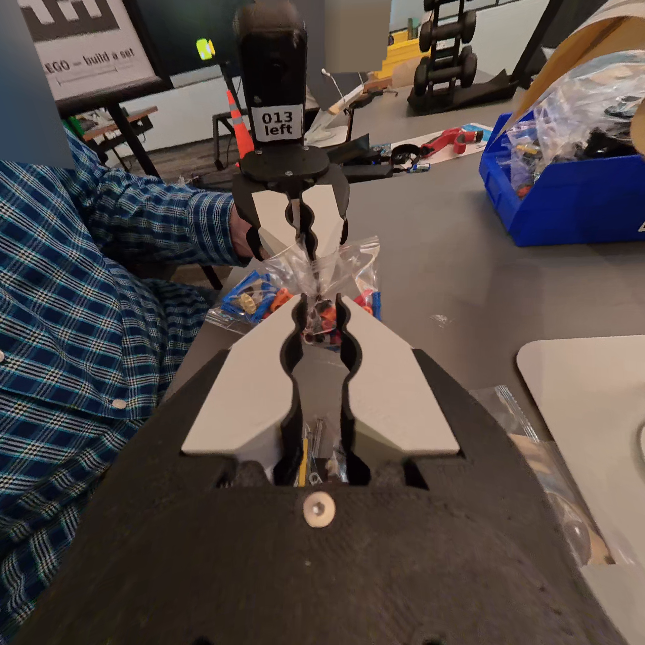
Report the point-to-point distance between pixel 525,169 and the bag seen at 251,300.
43.2 cm
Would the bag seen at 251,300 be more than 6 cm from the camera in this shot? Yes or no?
yes
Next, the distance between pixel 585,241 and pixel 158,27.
426.7 cm
